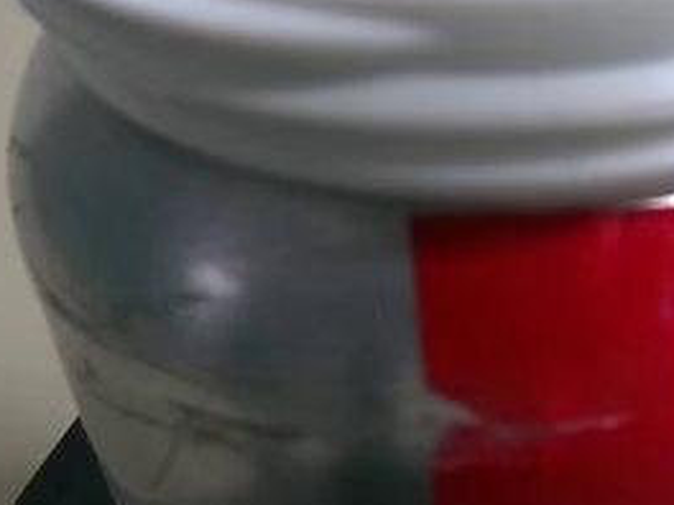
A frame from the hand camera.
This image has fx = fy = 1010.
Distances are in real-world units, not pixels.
Please determine how far apart the spot at pixel 287,251 and the spot at pixel 218,337 are.
7 millimetres
What depth would a depth sensor at the camera report for the spot at pixel 287,251?
1: 14 millimetres 2: 61 millimetres 3: 7 millimetres 4: 29 millimetres
2: 61 millimetres
Find the depth of the spot at pixel 254,258.
1: 61 millimetres 2: 33 millimetres
1: 61 millimetres
If you stretched a string from the spot at pixel 371,297 straight to the spot at pixel 254,258, how long would it be?
8 millimetres
Camera distance of the spot at pixel 218,337?
1: 62 millimetres 2: 43 millimetres
1: 62 millimetres
